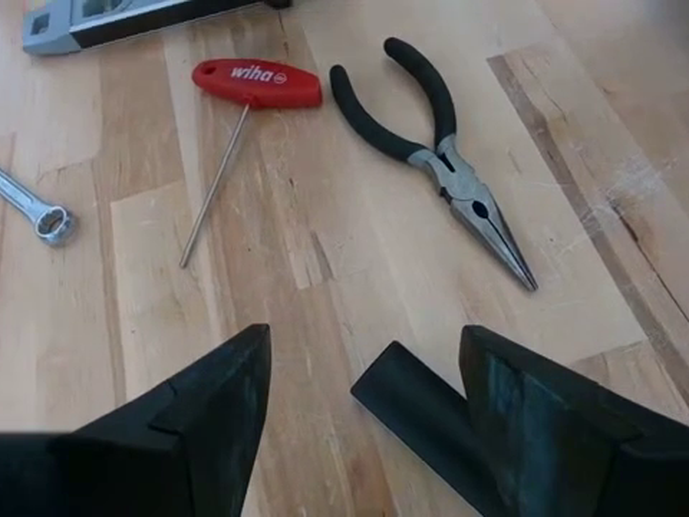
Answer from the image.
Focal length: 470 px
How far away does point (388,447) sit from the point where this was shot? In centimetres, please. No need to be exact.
around 19 cm
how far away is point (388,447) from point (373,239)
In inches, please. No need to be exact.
around 4 in
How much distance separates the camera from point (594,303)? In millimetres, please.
around 203 mm
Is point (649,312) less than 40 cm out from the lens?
yep
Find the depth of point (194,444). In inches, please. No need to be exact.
around 2 in
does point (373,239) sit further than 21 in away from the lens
nope
